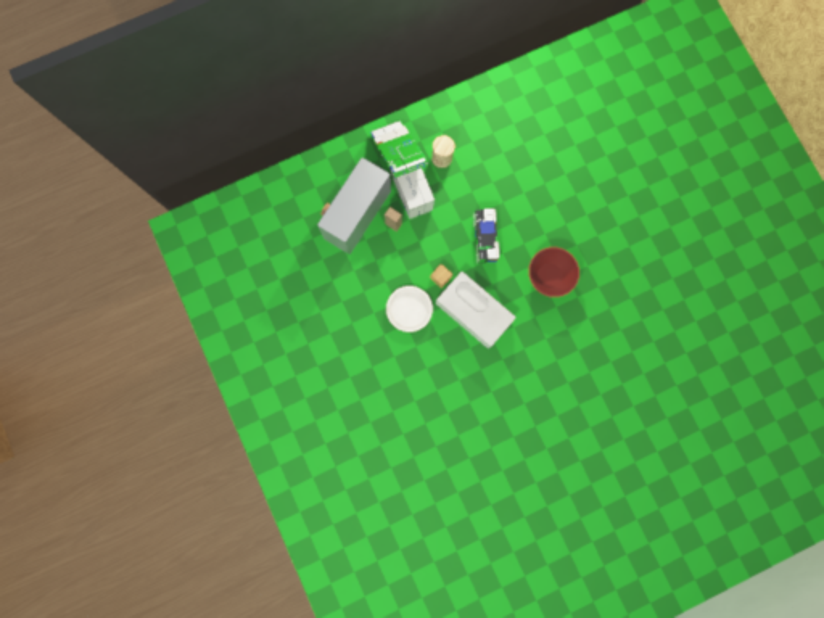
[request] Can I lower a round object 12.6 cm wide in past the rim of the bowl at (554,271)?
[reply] no
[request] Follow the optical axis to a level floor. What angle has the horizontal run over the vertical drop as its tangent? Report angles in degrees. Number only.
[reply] 9
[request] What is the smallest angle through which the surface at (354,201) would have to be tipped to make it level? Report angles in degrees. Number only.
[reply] 0
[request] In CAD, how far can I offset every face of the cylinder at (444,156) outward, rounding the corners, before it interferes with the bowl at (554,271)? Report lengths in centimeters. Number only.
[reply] 23.0
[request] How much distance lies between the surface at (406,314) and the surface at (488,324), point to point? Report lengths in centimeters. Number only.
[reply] 14.7
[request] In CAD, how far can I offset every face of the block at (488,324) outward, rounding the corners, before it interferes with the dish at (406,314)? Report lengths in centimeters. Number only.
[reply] 0.9
